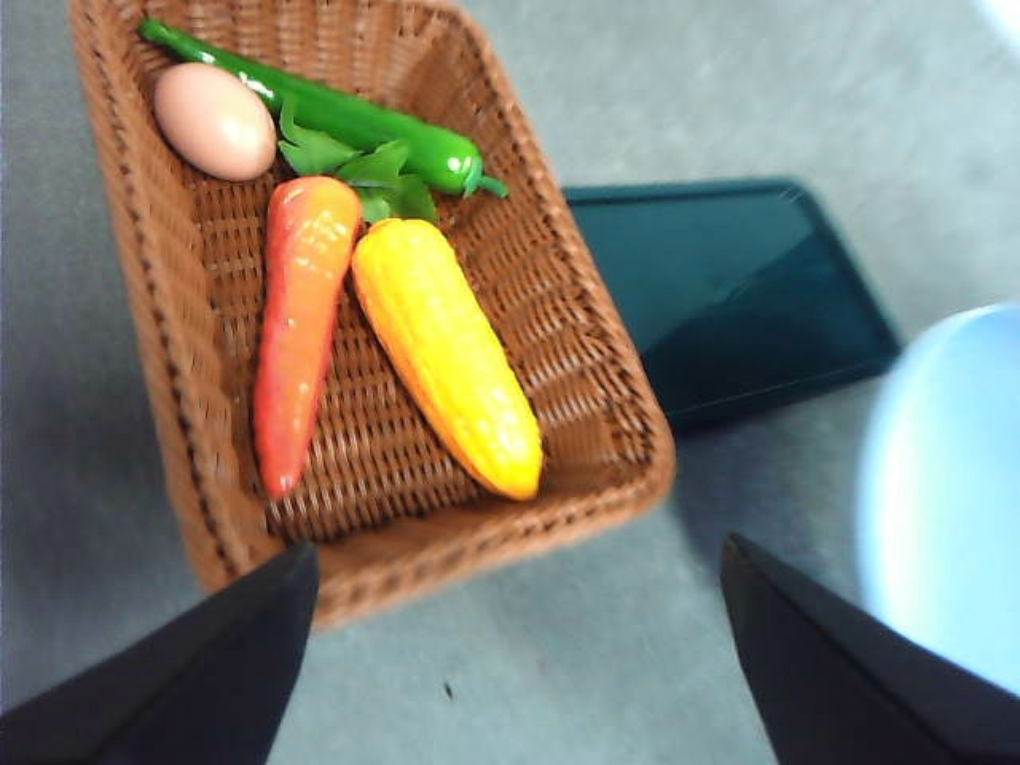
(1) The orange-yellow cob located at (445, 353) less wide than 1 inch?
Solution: No.
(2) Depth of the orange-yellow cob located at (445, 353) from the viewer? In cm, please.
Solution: About 30.7 centimeters.
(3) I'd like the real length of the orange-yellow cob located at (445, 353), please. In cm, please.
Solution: About 13.4 centimeters, I think.
